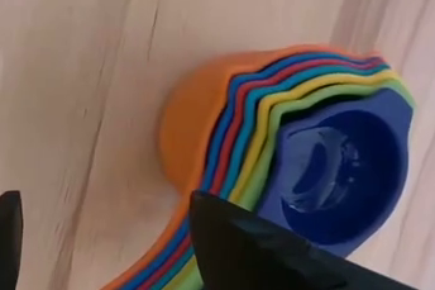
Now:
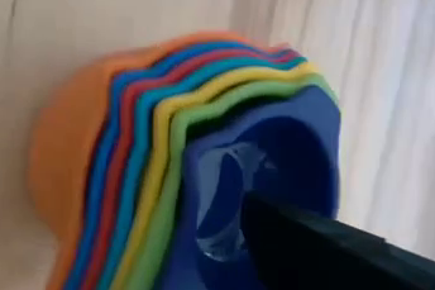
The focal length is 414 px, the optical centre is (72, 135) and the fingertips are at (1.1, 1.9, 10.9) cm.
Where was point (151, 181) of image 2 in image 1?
[252, 151]
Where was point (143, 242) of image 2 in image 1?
[242, 195]
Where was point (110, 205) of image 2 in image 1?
[222, 166]
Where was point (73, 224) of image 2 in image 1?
[197, 174]
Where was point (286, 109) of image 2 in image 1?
[361, 105]
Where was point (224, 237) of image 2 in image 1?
[309, 194]
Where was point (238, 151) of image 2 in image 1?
[322, 132]
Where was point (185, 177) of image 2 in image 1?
[276, 150]
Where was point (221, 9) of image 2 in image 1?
[328, 19]
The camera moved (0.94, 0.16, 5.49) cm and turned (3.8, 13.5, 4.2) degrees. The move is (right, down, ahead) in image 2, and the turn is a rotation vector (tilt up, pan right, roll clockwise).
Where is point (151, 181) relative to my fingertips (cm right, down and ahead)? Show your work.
Match in image 1: (252, 151)
Lens distortion: small
Corrected for the turn = (252, 151) rotated by (-3.8, -13.5, -4.2) degrees = (147, 168)
Shift in y = 168 - 181 = -13 px
Pixels from centre = 168 - 135 = 33 px
Depth = (focal length * move down - pixels from centre * move ahead) / shift = (414 * 0.16 - 33 * 5.49) / (-13) = (66.24 - 181.17) / (-13) = -114.93 / (-13) = 8.8 cm
Right of the camera = (x - centre x) * depth / focal length = (151 - 72) * 8.8 / 414 = 1.7 cm
Down from the camera = (y - centre y) * depth / focal length = (181 - 135) * 8.8 / 414 = 1.0 cm
Offset = (right, down, depth) - fingertips = (1.7, 1.0, 8.8) - (1.1, 1.9, 10.9) = (0.6, -0.9, -2.1) cm
Is that point where the fingertips would close? maybe
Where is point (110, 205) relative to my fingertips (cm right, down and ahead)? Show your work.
Match in image 1: (222, 166)
Lens distortion: small
Corrected for the turn = (222, 166) rotated by (-3.8, -13.5, -4.2) degrees = (122, 184)
Shift in y = 184 - 205 = -21 px
Pixels from centre = 184 - 135 = 49 px
Depth = (focal length * move down - pixels from centre * move ahead) / shift = (414 * 0.16 - 49 * 5.49) / (-21) = (66.24 - 269.01) / (-21) = -202.77 / (-21) = 9.7 cm
Right of the camera = (x - centre x) * depth / focal length = (110 - 72) * 9.7 / 414 = 0.9 cm
Down from the camera = (y - centre y) * depth / focal length = (205 - 135) * 9.7 / 414 = 1.6 cm
Offset = (right, down, depth) - fingertips = (0.9, 1.6, 9.7) - (1.1, 1.9, 10.9) = (-0.2, -0.3, -1.2) cm
Is that point where the fingertips would close? yes
